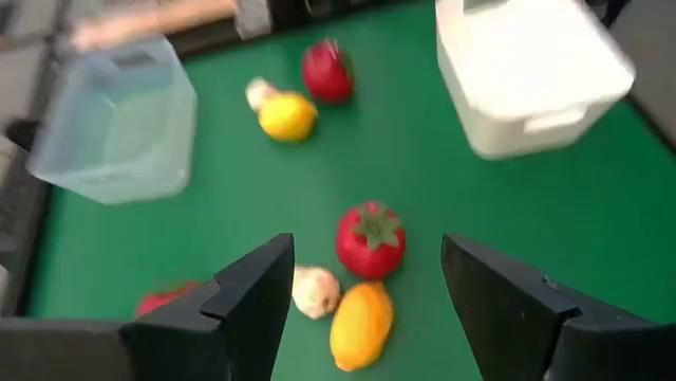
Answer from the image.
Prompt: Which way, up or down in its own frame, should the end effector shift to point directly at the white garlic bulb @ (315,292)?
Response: Shift down.

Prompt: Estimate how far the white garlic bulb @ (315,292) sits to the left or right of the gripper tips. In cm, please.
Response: I'd say 3.4 cm left.

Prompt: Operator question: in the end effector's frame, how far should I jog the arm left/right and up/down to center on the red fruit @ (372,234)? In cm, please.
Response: Shift 1.7 cm right and 7.9 cm down.

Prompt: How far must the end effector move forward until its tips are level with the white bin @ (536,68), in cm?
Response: 25.8 cm in the pointing direction.

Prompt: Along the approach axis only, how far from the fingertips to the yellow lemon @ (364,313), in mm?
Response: Roughly 138 mm ahead of the tips.

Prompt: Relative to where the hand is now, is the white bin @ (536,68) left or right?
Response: right

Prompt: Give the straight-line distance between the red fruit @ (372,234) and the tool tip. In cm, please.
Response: 19.0 cm away.

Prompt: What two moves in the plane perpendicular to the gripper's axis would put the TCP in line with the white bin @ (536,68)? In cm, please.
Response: You'd move 18.0 cm right and 5.8 cm up.

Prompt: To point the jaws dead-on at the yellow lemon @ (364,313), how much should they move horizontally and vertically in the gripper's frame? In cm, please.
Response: Move 0.9 cm right and 13.5 cm down.

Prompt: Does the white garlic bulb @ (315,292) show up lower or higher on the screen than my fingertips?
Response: The white garlic bulb @ (315,292) is lower in the picture.

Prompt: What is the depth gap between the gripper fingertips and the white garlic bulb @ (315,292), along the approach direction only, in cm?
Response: 16.1 cm forward.

